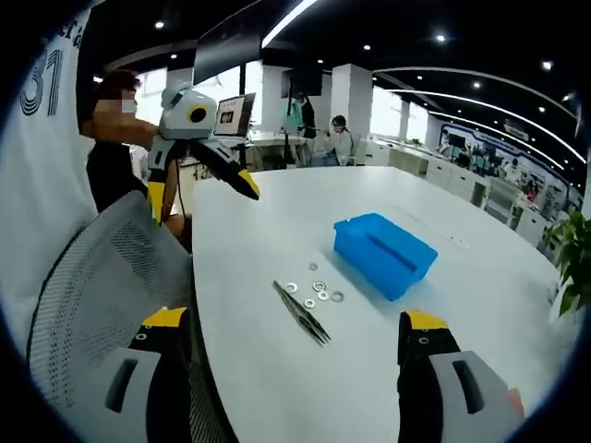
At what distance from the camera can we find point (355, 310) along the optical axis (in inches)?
9.97

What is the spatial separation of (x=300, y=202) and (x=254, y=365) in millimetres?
500

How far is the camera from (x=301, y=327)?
0.231 meters

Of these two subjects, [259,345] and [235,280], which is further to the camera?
[235,280]

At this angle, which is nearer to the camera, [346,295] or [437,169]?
[346,295]

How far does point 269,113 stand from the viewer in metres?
3.783

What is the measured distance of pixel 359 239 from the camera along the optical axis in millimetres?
314

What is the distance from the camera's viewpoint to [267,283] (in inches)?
11.93

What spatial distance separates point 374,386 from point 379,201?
1.934 ft

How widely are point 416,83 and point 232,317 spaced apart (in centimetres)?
600.4

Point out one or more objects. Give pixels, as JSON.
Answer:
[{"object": "mesh office chair", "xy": [102, 278]}]

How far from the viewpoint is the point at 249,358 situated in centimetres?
18.6

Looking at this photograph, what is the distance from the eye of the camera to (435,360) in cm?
4.9

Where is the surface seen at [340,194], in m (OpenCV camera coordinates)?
(0.157, -0.116, 0.694)

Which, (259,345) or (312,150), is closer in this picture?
(259,345)

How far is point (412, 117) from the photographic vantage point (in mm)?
4513

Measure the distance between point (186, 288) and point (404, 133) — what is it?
20.234 ft

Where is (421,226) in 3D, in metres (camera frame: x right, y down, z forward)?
(0.355, 0.001, 0.478)
